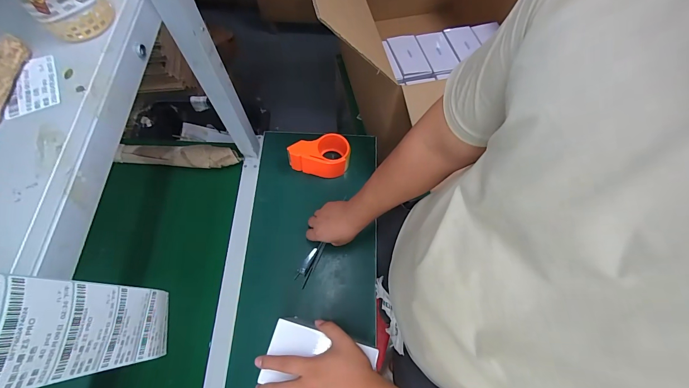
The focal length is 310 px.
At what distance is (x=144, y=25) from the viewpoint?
0.433 metres

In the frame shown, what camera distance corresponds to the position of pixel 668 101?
162mm

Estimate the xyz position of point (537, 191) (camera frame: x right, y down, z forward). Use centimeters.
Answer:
(14.3, -0.2, 23.3)

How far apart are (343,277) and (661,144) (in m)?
0.602

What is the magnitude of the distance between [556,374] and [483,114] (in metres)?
0.233

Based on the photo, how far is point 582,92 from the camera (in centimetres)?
19.3

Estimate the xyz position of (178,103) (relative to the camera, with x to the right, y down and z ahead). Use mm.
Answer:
(-587, -321, 1111)

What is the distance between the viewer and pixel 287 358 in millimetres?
455

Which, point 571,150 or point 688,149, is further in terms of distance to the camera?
point 571,150

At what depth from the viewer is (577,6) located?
19.4 centimetres

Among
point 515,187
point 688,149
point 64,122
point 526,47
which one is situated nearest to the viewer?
point 688,149

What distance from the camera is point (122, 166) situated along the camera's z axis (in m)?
0.809

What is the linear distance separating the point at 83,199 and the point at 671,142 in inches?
18.00

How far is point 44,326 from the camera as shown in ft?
0.704

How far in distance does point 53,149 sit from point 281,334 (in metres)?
0.365

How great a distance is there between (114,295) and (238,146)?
540mm

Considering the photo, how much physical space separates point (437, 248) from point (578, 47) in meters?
0.218

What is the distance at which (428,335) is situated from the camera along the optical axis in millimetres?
354

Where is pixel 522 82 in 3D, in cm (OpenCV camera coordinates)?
(13.0, -8.1, 22.9)

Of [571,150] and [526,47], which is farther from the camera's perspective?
[526,47]

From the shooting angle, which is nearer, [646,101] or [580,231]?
[646,101]

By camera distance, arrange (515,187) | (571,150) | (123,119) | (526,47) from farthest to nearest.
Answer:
(123,119)
(515,187)
(526,47)
(571,150)

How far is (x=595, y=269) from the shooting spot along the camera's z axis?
212 mm
